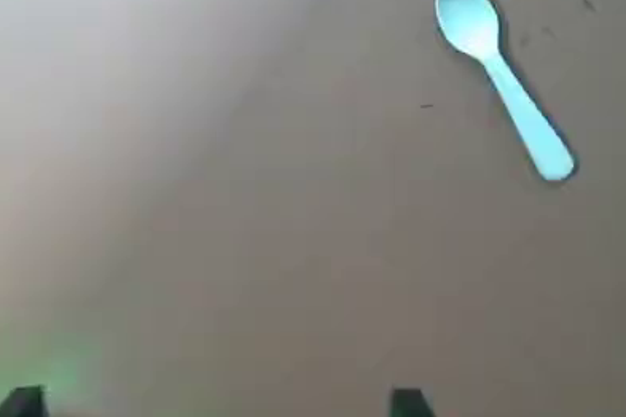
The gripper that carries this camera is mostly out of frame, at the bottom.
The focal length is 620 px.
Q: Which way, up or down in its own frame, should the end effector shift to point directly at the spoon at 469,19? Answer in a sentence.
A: For pointing at the spoon at 469,19, the required vertical shift in the tool frame is up.
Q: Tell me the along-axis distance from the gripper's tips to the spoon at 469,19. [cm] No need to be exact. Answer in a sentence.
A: In the gripper's forward direction, the gap from the tips to the spoon at 469,19 measures 27 cm.
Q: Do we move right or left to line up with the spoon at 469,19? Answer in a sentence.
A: Aligning the TCP with the spoon at 469,19 requires a shift to the right.
